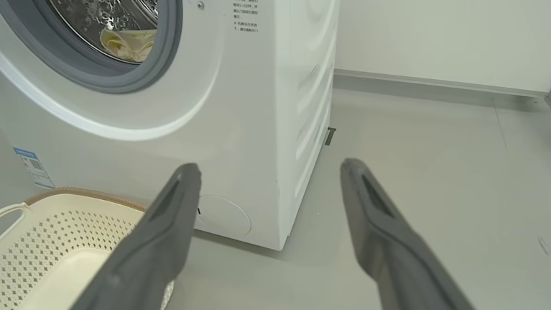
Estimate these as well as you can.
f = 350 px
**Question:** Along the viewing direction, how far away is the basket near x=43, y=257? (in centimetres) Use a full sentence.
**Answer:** Along the camera's viewing axis, the basket near x=43, y=257 is 64.3 centimetres out.

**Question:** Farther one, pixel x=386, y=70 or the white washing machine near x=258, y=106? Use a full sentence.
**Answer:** In terms of distance to the camera, between pixel x=386, y=70 and the white washing machine near x=258, y=106 the larger belongs to pixel x=386, y=70.

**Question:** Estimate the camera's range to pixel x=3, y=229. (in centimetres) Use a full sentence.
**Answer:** The camera sees pixel x=3, y=229 at a depth of 58.5 centimetres.

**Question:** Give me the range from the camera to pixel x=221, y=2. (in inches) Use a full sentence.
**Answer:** Looking through the camera, pixel x=221, y=2 is about 15.3 inches away.

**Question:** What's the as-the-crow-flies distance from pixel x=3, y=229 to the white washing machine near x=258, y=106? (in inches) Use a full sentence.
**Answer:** Measured in 3D, the distance from pixel x=3, y=229 to the white washing machine near x=258, y=106 is 19.0 inches.

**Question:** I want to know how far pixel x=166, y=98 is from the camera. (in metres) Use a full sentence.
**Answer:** Along the camera's viewing axis, pixel x=166, y=98 is 0.523 metres out.

